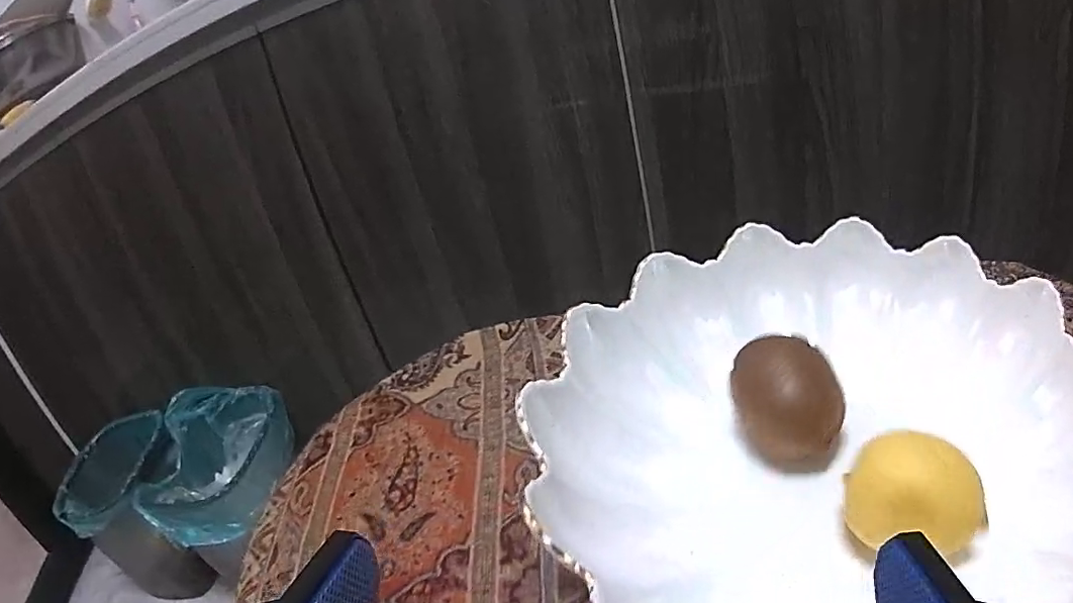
deeper object, the large yellow citrus fruit seen at (911, 480) vs the white scalloped bowl	The white scalloped bowl.
the brown fruit seen at (782, 380) grasp width	5 centimeters.
sensor-to-brown fruit seen at (782, 380) distance	27 centimeters.
